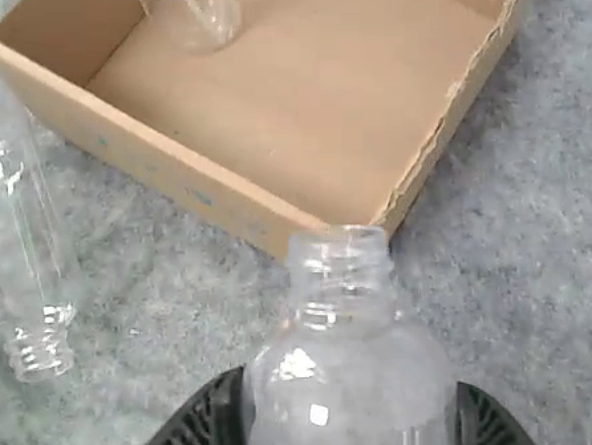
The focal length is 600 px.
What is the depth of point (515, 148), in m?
0.263
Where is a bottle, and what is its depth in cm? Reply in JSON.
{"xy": [352, 388], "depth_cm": 11.5}
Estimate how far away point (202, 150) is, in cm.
26.4
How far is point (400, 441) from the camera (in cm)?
11.6
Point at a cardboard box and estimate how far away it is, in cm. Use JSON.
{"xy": [316, 122], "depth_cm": 26.8}
